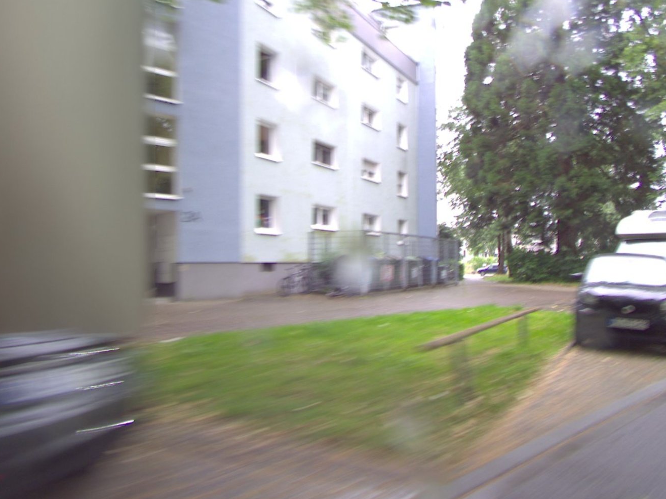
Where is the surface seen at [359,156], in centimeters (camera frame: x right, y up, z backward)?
(131, 450, -2523)

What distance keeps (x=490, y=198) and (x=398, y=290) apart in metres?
10.9

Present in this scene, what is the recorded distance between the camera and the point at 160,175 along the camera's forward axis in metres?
16.2

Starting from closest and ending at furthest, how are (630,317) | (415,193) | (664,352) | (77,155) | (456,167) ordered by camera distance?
1. (664,352)
2. (630,317)
3. (77,155)
4. (415,193)
5. (456,167)

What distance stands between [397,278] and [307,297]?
17.8ft

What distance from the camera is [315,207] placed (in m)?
22.8

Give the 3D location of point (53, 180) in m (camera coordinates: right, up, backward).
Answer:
(-7.53, 1.79, -13.65)

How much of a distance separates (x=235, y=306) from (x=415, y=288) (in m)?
9.50

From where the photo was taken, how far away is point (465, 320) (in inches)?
400

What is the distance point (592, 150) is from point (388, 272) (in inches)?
478

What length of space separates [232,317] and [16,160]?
712 cm

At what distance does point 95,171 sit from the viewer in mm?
14325

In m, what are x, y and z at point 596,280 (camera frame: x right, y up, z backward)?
(4.49, -0.51, -8.54)

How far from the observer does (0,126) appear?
12888 millimetres

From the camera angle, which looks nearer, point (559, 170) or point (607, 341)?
point (607, 341)

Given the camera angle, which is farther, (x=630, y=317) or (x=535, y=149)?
(x=535, y=149)

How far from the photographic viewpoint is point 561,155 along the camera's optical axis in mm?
26084

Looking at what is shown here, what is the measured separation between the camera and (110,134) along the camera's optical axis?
44.9 feet

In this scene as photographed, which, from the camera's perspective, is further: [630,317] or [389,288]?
[389,288]

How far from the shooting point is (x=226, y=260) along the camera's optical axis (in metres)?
15.9

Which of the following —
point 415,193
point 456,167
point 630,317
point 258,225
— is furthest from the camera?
point 456,167

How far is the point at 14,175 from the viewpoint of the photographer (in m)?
13.6

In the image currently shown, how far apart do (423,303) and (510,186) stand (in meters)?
14.2
